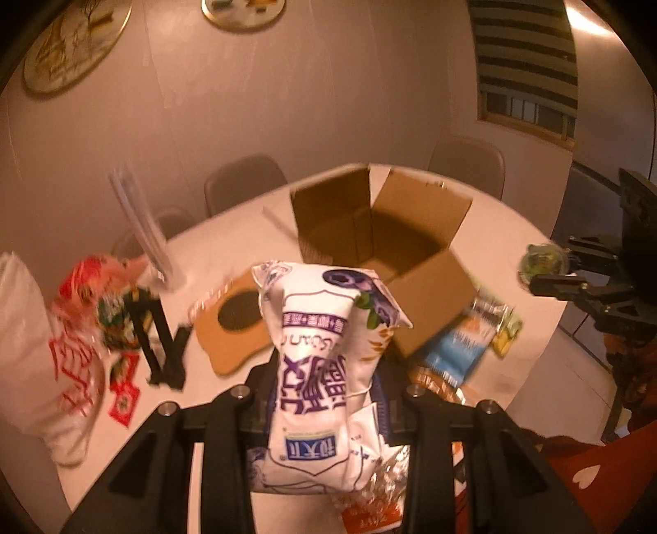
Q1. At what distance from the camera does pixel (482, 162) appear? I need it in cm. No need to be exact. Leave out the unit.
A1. 89

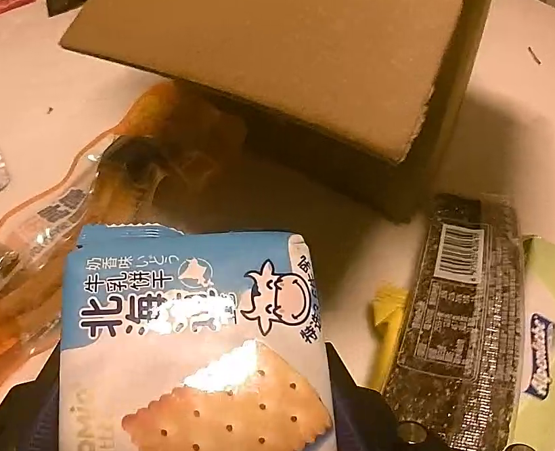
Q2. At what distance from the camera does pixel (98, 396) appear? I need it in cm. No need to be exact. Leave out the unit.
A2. 8

